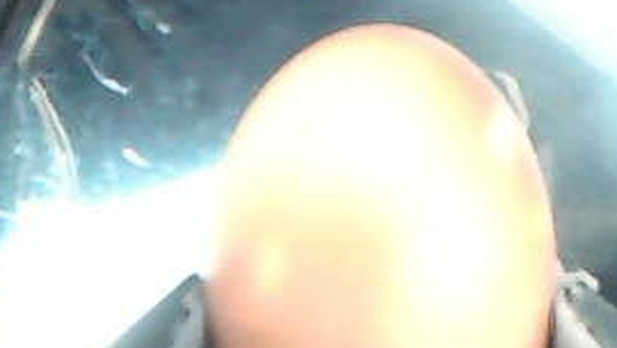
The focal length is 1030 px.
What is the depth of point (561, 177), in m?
0.170
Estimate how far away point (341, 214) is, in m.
0.108
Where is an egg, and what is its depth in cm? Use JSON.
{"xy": [382, 280], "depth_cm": 10.6}
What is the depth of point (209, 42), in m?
0.173
